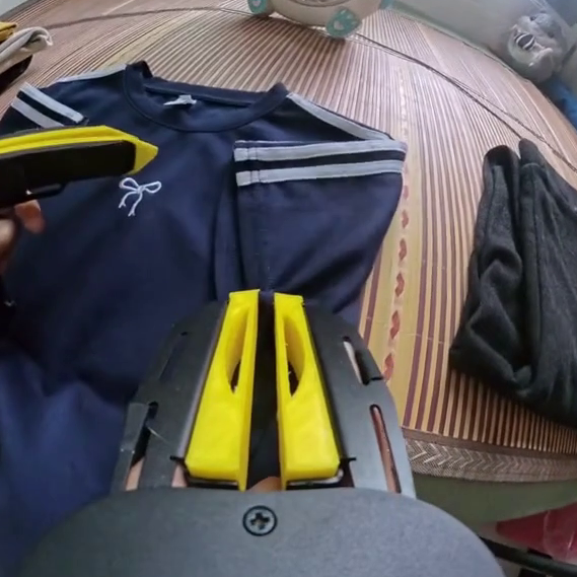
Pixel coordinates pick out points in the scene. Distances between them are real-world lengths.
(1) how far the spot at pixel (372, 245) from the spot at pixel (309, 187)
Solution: About 3.3 inches.
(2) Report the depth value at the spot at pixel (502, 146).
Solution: About 13.2 inches.
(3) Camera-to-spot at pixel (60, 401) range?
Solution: About 6.8 inches.
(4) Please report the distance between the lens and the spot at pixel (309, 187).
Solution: About 10.7 inches.
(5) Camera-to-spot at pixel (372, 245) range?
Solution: About 10.1 inches.
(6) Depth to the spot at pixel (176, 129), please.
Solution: About 11.2 inches.
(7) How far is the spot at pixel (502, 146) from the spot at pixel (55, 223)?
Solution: About 23.3 inches.
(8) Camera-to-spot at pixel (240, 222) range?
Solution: About 9.8 inches.
